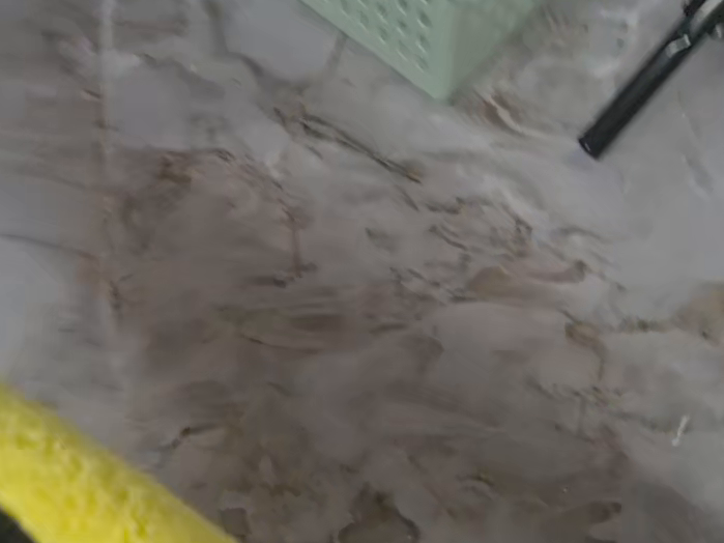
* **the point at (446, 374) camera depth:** 0.34 m
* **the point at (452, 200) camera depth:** 0.38 m
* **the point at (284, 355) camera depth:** 0.34 m
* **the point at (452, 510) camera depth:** 0.30 m
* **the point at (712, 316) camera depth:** 0.35 m
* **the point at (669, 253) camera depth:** 0.36 m
